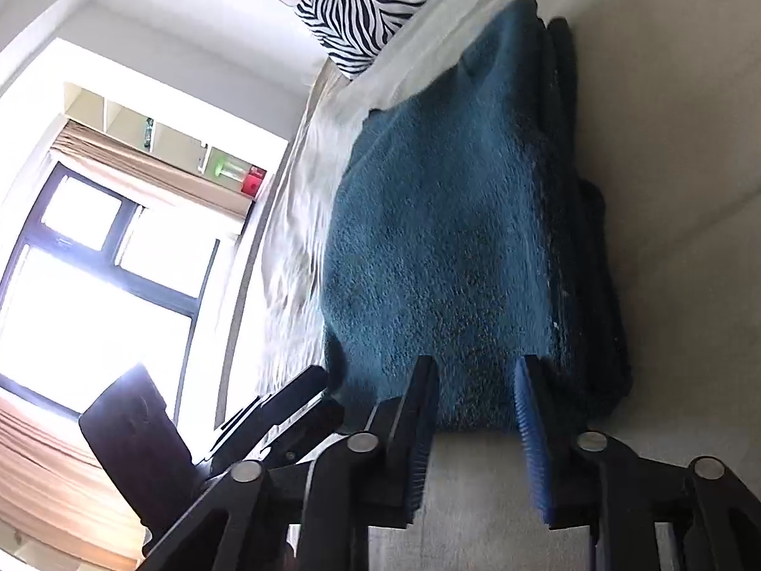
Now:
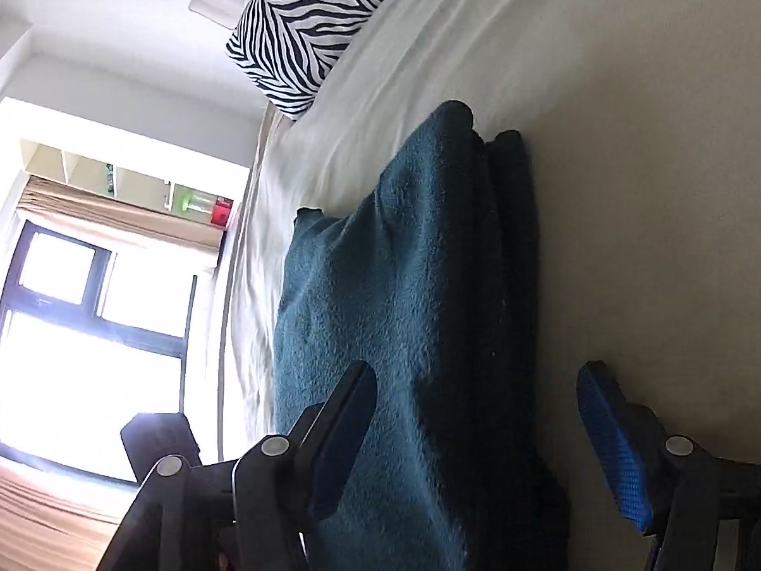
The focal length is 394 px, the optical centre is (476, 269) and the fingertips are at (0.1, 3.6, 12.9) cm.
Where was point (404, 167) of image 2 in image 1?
[484, 32]
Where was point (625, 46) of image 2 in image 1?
out of view
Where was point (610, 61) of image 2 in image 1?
out of view
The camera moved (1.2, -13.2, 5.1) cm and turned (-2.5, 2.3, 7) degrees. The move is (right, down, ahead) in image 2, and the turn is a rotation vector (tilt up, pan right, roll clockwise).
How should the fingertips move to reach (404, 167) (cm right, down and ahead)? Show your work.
In image 1: (484, 32)
Lens distortion: too large to triangulate
Estimated depth ≈ 19.8 cm
Right of the camera ≈ -3.7 cm
Down from the camera ≈ -5.3 cm
Offset = (right, down, depth) - fingertips = (-3.7, -5.3, 19.8) - (0.1, 3.6, 12.9) = (-3.8, -8.9, 6.9) cm
Would the fingertips close on that exact spot? no
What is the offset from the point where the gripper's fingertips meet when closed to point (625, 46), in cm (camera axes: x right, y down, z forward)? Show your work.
In image 1: out of view, so can't triangulate
Estimated depth ≈ 15.8 cm
Right of the camera ≈ 7.2 cm
Down from the camera ≈ -10.8 cm
Offset = (right, down, depth) - fingertips = (7.2, -10.8, 15.8) - (0.1, 3.6, 12.9) = (7.1, -14.4, 2.9) cm
Would the fingertips close on that exact spot? no
